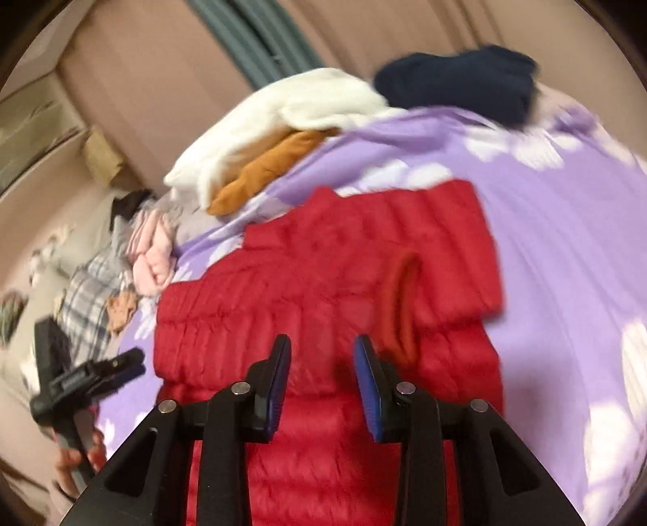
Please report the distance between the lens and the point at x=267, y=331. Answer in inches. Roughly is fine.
Somewhere near 8 inches.
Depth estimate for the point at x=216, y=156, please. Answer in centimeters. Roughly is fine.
47 centimeters, roughly.
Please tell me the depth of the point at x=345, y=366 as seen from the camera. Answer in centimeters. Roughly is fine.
It's roughly 17 centimeters from the lens.
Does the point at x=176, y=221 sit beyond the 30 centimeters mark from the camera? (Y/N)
Y
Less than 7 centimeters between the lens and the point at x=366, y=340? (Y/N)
N
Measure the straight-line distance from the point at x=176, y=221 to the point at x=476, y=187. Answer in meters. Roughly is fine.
I'd say 0.85 meters.
